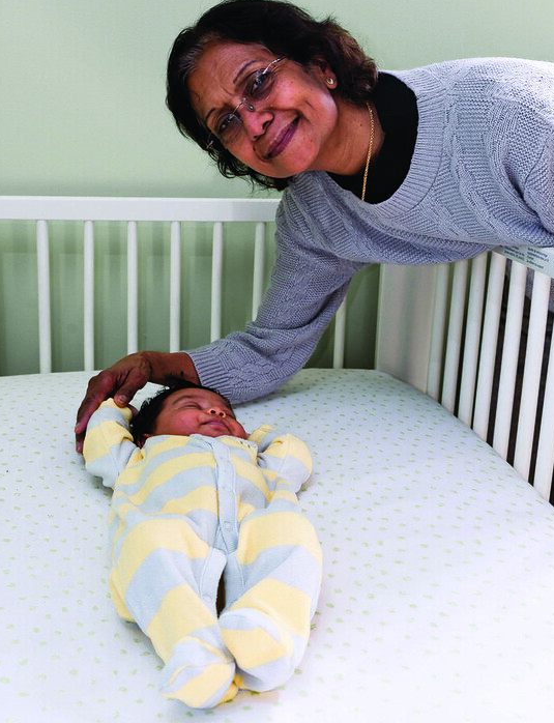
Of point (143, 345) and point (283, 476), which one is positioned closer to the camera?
point (283, 476)

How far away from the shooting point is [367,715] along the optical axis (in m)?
0.71

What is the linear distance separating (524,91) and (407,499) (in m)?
0.54

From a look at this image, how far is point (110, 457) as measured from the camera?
1.08m

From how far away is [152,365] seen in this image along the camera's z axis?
50.7 inches

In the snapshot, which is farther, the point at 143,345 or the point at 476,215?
the point at 143,345

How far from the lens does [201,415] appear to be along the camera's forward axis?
1098 millimetres

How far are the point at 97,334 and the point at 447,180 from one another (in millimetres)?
798

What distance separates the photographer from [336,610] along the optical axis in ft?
2.79

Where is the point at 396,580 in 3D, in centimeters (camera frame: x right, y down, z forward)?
(13, 24, 91)

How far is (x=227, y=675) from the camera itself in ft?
2.27

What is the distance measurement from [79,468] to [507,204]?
67 cm

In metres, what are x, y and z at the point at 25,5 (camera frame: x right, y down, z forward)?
(-0.43, -0.61, 1.42)

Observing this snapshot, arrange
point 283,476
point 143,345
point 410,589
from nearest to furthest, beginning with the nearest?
1. point 410,589
2. point 283,476
3. point 143,345

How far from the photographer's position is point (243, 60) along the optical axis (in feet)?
3.36

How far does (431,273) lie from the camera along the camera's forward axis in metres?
1.50

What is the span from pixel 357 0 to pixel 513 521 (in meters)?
1.02

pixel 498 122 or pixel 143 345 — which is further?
pixel 143 345

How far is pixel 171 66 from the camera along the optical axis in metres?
1.10

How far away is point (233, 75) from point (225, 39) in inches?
2.2

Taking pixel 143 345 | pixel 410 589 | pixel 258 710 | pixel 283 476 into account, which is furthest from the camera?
pixel 143 345

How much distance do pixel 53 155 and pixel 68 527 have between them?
2.55 ft

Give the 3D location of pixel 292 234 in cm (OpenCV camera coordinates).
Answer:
(2, -20, 132)
